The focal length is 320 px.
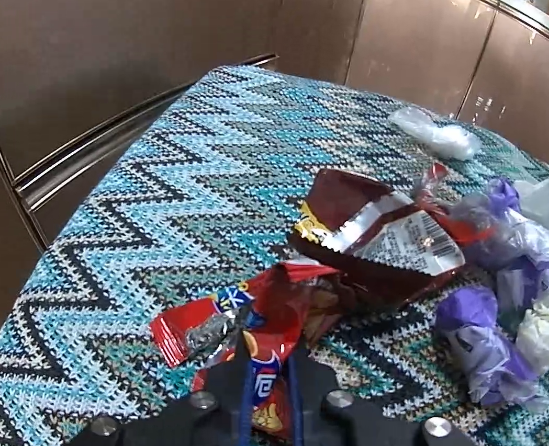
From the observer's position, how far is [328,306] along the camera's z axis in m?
0.14

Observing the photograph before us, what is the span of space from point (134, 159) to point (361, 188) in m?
0.17

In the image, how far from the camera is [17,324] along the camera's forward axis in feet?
0.40

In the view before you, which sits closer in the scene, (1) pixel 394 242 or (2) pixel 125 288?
(2) pixel 125 288

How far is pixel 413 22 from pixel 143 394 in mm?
1215

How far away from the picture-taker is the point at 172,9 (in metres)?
0.34

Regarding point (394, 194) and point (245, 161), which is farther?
point (245, 161)

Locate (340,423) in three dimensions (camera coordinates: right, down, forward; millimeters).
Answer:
(17, 49, 67)

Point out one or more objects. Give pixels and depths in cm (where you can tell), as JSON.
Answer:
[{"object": "zigzag knitted cloth", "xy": [118, 195], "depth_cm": 19.7}, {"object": "dark red foil bag", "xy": [358, 236], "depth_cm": 16.3}, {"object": "red snack wrapper", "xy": [277, 315], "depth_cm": 11.3}, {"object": "clear bag", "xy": [433, 130]}]

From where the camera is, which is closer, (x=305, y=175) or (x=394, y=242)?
(x=394, y=242)

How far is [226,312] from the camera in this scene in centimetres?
13.5

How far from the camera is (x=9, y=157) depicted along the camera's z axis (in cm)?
24.0

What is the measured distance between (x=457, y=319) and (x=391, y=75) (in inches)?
45.08

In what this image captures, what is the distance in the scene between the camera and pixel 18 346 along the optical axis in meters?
0.12

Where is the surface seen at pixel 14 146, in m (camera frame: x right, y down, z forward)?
(-0.263, -0.086, 0.242)

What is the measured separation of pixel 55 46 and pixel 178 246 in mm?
261

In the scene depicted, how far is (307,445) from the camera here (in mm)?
62

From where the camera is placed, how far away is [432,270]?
173mm
